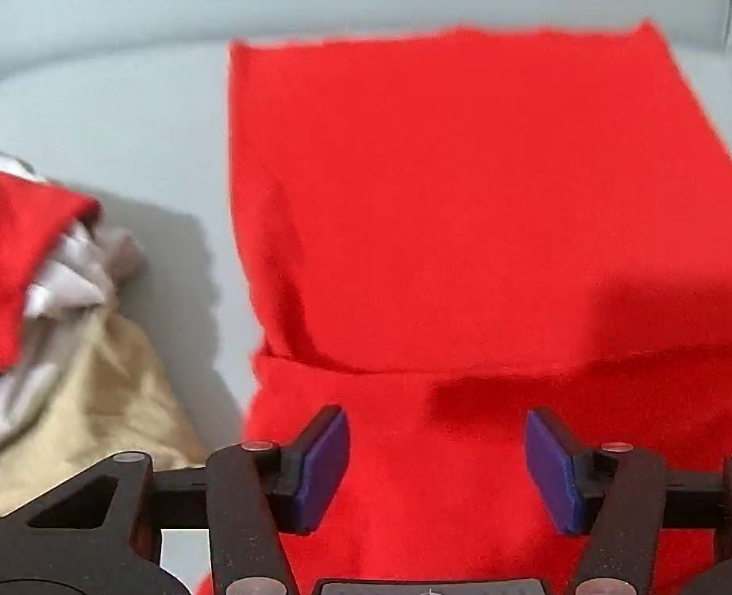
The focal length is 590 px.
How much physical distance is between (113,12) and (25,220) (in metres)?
0.389

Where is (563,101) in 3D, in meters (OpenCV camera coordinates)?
(0.152, -0.155, 0.428)

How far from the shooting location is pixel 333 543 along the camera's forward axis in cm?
21.9

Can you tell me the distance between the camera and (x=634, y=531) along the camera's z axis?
0.229ft

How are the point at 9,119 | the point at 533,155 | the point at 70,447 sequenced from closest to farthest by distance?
the point at 70,447, the point at 533,155, the point at 9,119

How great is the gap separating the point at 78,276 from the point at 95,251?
0.111 feet

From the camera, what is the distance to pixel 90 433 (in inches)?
8.38

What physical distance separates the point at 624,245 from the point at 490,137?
12.7cm

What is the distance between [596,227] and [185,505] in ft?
1.047

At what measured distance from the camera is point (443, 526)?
0.728ft

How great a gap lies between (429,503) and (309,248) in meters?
0.176

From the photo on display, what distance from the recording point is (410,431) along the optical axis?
0.823 ft

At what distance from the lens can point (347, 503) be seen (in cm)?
23.0

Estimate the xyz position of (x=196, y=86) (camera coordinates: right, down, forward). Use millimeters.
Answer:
(-152, -183, 482)

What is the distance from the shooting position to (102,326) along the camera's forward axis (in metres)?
0.249

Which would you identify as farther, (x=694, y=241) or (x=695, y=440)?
(x=694, y=241)

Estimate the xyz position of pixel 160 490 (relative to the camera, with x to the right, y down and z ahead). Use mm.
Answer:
(-35, 32, 92)

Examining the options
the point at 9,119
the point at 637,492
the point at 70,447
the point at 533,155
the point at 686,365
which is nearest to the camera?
the point at 637,492

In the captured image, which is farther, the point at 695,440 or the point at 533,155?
the point at 533,155

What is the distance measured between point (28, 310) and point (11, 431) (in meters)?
0.052

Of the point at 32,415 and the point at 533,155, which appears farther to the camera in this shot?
the point at 533,155

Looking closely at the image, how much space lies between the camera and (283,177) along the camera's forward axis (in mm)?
393

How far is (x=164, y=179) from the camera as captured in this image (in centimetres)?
40.7
